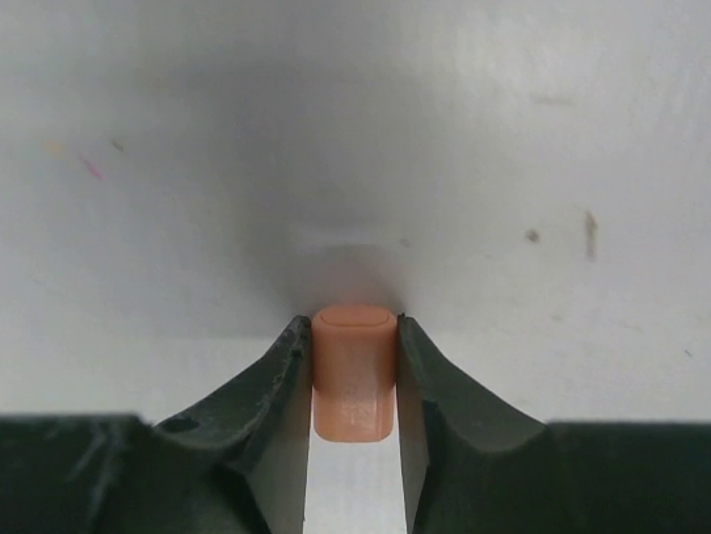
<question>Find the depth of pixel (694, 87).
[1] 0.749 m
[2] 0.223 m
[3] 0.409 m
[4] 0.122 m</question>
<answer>[4] 0.122 m</answer>
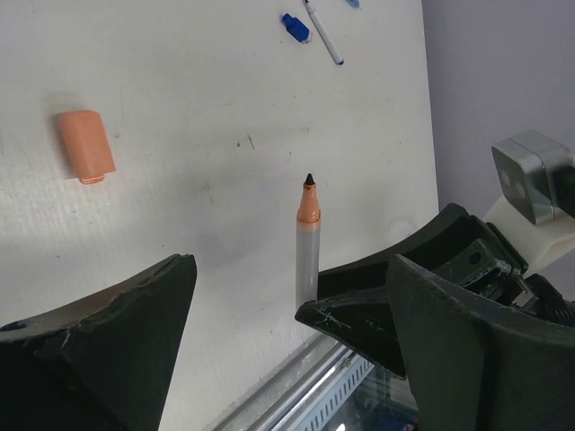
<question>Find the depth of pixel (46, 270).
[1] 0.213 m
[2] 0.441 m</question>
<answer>[1] 0.213 m</answer>
